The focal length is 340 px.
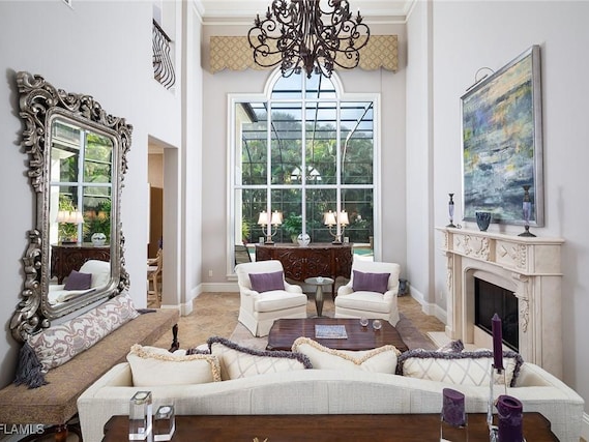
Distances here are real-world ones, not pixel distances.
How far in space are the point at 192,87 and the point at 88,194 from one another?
3.21 metres

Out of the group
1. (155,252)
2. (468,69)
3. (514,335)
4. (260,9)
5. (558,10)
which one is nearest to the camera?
(558,10)

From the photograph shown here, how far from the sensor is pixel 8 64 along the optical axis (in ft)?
7.13

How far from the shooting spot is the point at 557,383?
1.44 m

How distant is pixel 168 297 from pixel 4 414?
3118 millimetres

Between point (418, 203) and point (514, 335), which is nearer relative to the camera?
point (514, 335)

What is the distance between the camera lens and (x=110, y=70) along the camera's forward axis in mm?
3279

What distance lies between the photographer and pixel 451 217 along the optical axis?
413 cm

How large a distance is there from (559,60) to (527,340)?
2.15m

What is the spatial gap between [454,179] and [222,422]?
3926 millimetres

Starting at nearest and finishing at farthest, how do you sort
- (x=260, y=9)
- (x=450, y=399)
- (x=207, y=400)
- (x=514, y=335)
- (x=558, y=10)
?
(x=450, y=399) < (x=207, y=400) < (x=558, y=10) < (x=514, y=335) < (x=260, y=9)

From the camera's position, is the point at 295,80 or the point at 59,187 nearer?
the point at 59,187

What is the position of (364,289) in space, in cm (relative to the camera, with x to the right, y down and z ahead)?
(94, 91, 451)

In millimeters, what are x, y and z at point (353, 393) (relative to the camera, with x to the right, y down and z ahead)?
(245, 714, 1403)

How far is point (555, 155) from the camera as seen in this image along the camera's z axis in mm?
2530

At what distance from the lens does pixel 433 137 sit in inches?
195

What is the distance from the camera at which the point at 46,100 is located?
7.86 ft

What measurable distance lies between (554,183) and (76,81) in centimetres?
385

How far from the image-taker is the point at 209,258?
6.41 m

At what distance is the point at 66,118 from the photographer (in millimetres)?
2642

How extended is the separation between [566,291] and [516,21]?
236 centimetres

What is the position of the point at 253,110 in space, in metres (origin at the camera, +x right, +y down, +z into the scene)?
(-0.78, -2.11, 6.51)

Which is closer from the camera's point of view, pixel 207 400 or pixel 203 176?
pixel 207 400
